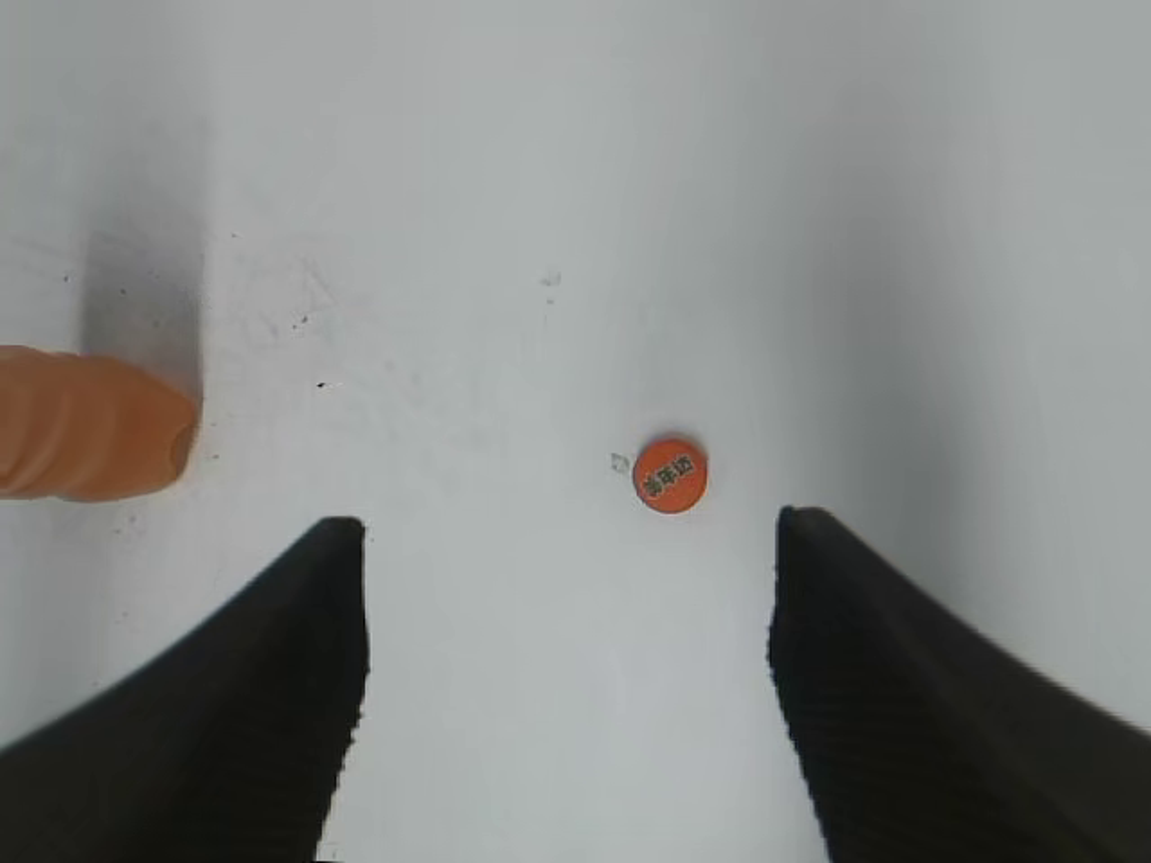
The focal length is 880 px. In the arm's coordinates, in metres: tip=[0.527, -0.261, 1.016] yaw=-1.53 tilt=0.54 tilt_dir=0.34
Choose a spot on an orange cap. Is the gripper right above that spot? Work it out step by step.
Orange cap: at (669, 475)
Where the gripper would land: (662, 514)
Gap right in the picture ≈ 0.003 m
Gap up in the picture ≈ 0.015 m
Picture right, in the arm's axes = (cos(yaw), sin(yaw)) = (cos(-1.53), sin(-1.53)) = (0.041, -0.999)
Picture up, in the arm's axes = (-sin(yaw), cos(yaw)) = (0.999, 0.041)
Move = gap right · picture right + gap up · picture up = 0.003 · (0.041, -0.999) + 0.015 · (0.999, 0.041) = (0.015, -0.002) m
Target = tip + move = (0.527, -0.261) + (0.015, -0.002) = (0.542, -0.263) m
Distance to move = √(0.015² + (-0.002)²) = 0.015 m
Lined up (within 0.02 m)? 0.015 < 0.02, so yes
